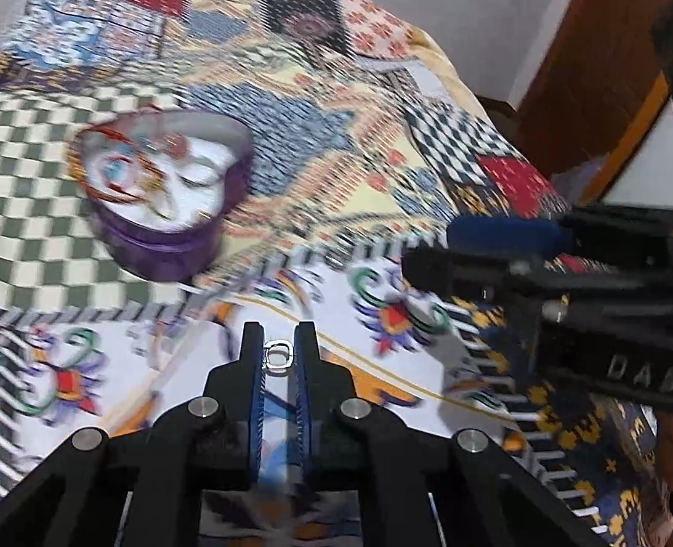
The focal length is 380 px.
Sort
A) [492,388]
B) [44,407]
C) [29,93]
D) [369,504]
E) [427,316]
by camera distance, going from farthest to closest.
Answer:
[29,93], [427,316], [492,388], [44,407], [369,504]

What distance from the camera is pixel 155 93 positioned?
222 millimetres

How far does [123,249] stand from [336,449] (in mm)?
132

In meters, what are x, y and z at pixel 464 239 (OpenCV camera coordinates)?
(0.059, -0.014, 0.167)

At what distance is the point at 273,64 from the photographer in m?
0.32

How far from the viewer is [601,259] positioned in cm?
13.8

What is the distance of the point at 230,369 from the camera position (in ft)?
0.31

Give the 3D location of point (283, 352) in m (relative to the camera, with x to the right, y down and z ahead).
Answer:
(-0.019, 0.029, 0.135)

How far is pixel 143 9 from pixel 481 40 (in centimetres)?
175.8

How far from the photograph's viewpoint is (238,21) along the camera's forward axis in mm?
506

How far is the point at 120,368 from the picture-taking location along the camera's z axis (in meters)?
0.13

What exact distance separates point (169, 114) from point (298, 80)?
15.6cm

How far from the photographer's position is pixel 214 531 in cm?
8.6

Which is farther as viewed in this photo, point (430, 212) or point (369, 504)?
point (430, 212)

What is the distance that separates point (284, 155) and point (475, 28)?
6.033ft

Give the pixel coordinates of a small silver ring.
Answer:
[279,355]

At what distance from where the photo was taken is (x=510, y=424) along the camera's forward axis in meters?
0.13

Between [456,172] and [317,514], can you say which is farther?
[456,172]
